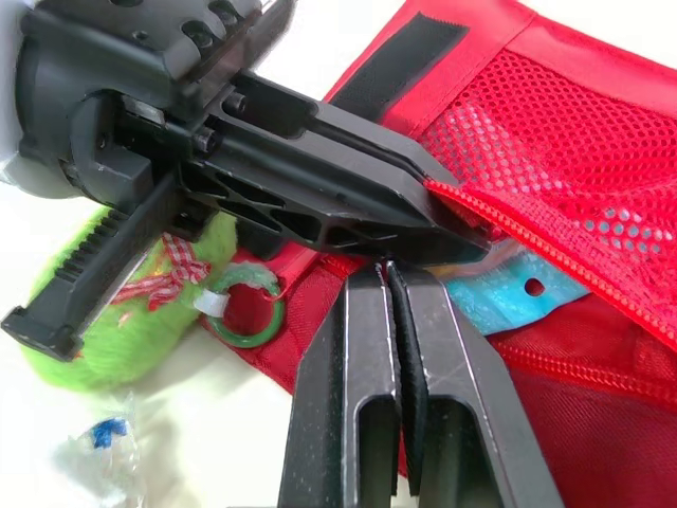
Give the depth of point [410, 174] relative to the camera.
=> About 10.0 centimeters from the camera.
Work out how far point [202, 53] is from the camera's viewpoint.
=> 8.3 centimeters from the camera.
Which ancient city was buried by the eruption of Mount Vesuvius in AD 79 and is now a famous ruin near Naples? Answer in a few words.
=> Pompeii
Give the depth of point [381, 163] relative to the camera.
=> Looks like 9.5 centimeters.
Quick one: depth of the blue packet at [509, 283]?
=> It's roughly 11.2 centimeters from the lens.
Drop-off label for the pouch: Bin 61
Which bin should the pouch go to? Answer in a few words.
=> Bin 61
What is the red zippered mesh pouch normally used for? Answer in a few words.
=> Holding small items
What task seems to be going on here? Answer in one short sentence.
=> Robot grippers seem to be handling a zippered pouch and the things in it.
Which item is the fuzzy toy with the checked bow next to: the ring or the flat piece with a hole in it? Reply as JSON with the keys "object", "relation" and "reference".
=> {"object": "fuzzy toy", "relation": "next to", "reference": "ring"}
